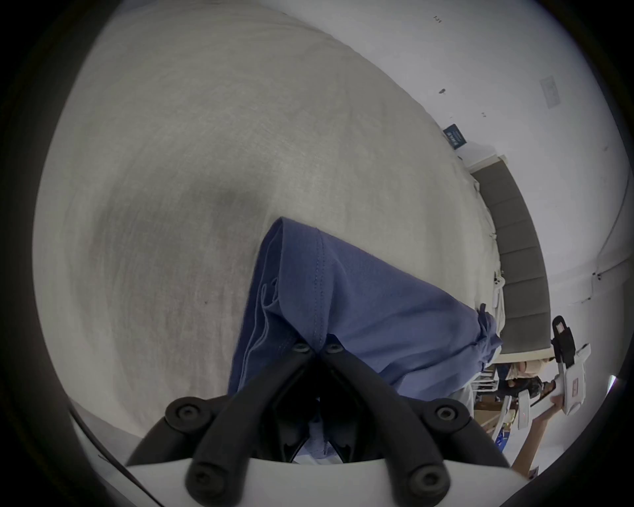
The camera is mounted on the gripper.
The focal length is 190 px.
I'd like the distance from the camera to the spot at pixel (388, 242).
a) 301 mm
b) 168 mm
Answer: b
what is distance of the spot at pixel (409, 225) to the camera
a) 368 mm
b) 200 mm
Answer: b
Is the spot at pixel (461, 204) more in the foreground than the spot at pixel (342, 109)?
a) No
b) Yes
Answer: a
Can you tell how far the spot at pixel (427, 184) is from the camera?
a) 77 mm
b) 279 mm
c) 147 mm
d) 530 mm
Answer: b
